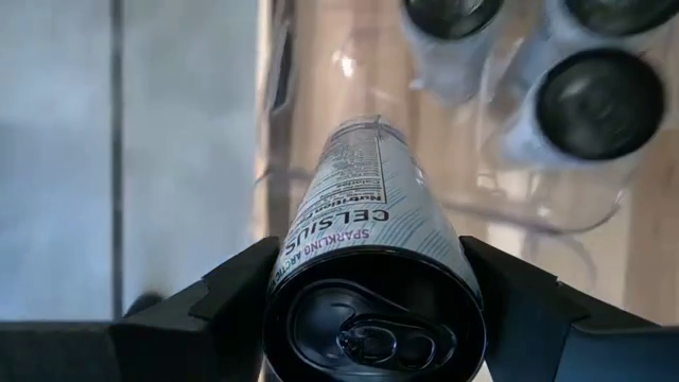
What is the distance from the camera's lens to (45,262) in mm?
1830

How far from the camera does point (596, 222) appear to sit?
11.57 inches

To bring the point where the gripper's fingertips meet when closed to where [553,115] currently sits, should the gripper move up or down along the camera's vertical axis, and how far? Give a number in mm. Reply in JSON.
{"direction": "up", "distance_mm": 56}

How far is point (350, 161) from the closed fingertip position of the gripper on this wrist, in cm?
3.4

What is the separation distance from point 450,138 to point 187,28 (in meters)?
1.50

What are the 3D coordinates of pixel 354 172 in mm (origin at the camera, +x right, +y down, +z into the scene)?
(4, -7, 111)

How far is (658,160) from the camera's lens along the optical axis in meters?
0.28

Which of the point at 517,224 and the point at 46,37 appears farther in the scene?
the point at 46,37

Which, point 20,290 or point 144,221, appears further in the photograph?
point 20,290

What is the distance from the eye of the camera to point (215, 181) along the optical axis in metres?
1.43

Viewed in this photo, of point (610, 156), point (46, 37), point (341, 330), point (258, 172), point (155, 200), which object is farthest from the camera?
point (46, 37)

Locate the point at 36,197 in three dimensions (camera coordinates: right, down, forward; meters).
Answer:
(-1.641, 0.019, 1.828)

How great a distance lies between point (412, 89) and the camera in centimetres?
33.9

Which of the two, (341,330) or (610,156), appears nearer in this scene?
(341,330)

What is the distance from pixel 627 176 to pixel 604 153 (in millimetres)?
177

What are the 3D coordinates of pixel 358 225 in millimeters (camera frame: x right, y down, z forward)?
(4, 7, 81)

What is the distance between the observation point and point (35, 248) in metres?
1.85

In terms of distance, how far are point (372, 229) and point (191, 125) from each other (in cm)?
155.8

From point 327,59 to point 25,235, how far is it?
2.32m

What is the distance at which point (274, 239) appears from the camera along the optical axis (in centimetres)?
10.3

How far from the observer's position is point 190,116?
1.46m

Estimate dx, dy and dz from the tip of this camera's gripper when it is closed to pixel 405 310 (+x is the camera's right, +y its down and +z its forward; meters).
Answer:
(0.004, 0.006, -0.035)

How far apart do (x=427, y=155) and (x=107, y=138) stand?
1783 millimetres

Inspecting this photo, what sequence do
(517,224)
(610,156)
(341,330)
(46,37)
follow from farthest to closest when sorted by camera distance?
(46,37) > (517,224) > (610,156) > (341,330)

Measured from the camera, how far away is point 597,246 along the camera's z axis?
29.4cm

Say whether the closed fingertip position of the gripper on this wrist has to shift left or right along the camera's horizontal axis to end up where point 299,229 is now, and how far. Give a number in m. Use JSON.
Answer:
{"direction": "left", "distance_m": 0.021}
